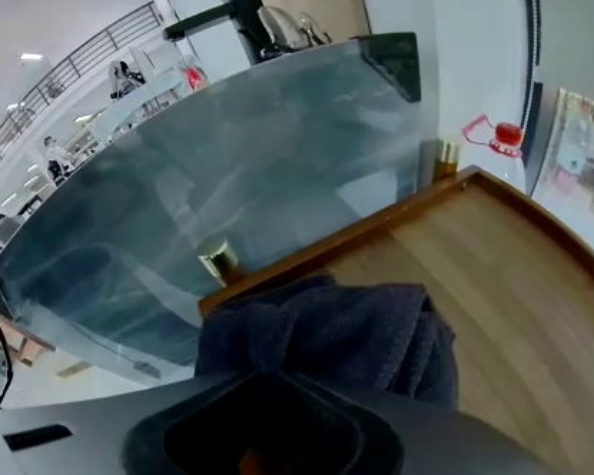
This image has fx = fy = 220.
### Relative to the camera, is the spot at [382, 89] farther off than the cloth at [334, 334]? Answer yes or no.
yes

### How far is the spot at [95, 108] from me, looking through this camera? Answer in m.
Its depth is about 1.341 meters.

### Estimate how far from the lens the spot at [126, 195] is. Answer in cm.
That's 13.3 centimeters.

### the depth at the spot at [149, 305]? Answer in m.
Approximately 0.194 meters.

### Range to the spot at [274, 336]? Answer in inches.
3.7 inches, roughly.

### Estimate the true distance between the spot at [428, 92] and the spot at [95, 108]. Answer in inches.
They're about 97.5 inches apart.

